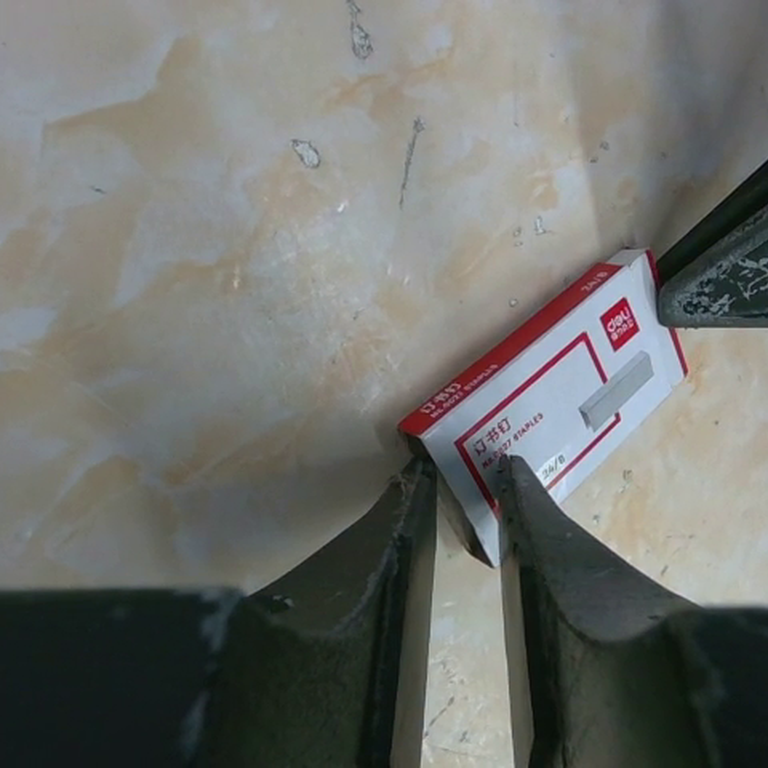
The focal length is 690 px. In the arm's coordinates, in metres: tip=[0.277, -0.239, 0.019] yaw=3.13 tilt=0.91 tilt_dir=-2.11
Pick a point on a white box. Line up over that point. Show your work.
White box: pixel (546, 404)
Where the gripper would land: (465, 473)
Offset right in the image ≈ 0.021 m
Offset up in the image ≈ 0.014 m
Image right, in the arm's axes = (cos(yaw), sin(yaw)) = (cos(3.13), sin(3.13)) = (-1.000, 0.012)
Image up, in the arm's axes = (-sin(yaw), cos(yaw)) = (-0.012, -1.000)
Move = offset right × image right + offset up × image up = 0.021 × (-1.000, 0.012) + 0.014 × (-0.012, -1.000) = (-0.021, -0.014) m
New position = tip + move = (0.277, -0.239) + (-0.021, -0.014) = (0.256, -0.253) m
Length of the move = √((-0.021)² + (-0.014)²) = 0.025 m
Lined up to begin with (within 0.02 m)? 0.025 ≥ 0.02, so no
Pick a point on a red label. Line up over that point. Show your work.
Red label: pixel (616, 320)
Where the gripper would land: (465, 473)
Offset right in the image ≈ 0.043 m
Offset up in the image ≈ 0.032 m
Image right, in the arm's axes = (cos(yaw), sin(yaw)) = (cos(3.13), sin(3.13)) = (-1.000, 0.012)
Image up, in the arm's axes = (-sin(yaw), cos(yaw)) = (-0.012, -1.000)
Move = offset right × image right + offset up × image up = 0.043 × (-1.000, 0.012) + 0.032 × (-0.012, -1.000) = (-0.043, -0.031) m
New position = tip + move = (0.277, -0.239) + (-0.043, -0.031) = (0.234, -0.270) m
Length of the move = √((-0.043)² + (-0.031)²) = 0.053 m
Lined up to begin with (within 0.02 m)? 0.053 ≥ 0.02, so no
